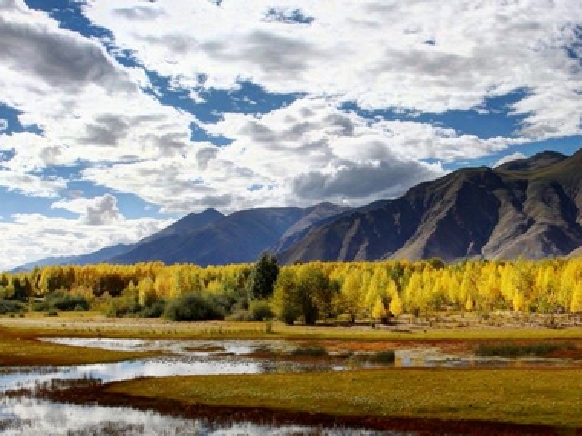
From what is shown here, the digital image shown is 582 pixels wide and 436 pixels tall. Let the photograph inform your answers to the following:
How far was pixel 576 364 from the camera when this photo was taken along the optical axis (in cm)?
7361

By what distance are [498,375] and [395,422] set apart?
22.9m

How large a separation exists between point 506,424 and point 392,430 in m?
8.32

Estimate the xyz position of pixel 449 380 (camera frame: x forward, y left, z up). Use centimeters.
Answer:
(5937, -1598, -1648)

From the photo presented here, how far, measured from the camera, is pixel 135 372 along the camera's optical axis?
76.6 meters

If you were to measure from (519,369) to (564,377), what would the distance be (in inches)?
390

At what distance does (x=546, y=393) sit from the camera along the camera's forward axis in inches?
1979

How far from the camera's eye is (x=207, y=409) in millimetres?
51022

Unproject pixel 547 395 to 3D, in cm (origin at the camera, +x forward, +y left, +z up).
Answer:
(4957, -2199, -1532)

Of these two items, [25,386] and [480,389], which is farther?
[25,386]

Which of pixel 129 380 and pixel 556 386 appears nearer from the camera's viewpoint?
pixel 556 386

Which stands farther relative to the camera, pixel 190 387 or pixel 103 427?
pixel 190 387

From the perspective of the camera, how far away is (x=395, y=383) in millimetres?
58777

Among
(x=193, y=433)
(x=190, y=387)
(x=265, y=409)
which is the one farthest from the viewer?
(x=190, y=387)

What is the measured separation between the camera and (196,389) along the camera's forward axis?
2322 inches

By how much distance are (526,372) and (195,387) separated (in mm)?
35011

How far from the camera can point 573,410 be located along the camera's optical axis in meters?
43.8

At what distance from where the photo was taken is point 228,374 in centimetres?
7088

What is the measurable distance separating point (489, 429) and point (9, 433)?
3332cm

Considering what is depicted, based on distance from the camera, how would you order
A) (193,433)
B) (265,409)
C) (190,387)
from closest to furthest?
1. (193,433)
2. (265,409)
3. (190,387)

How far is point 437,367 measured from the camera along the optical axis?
7313 cm

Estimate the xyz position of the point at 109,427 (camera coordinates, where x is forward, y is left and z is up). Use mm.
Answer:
(44796, 12986, -15244)

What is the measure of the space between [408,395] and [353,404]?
564cm
